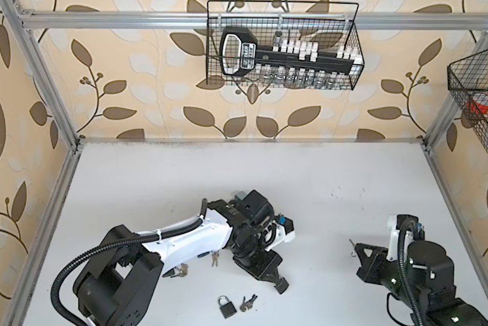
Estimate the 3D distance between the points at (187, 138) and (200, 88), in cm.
21.1
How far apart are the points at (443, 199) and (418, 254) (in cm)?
57.8
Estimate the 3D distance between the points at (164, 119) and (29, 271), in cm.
58.4
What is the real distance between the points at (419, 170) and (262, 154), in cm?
48.8
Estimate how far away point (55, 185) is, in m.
1.19
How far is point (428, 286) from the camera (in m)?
0.59
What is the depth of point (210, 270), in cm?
95.7
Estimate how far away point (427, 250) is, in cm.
61.2
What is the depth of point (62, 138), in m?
1.23
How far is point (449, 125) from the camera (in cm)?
118.5
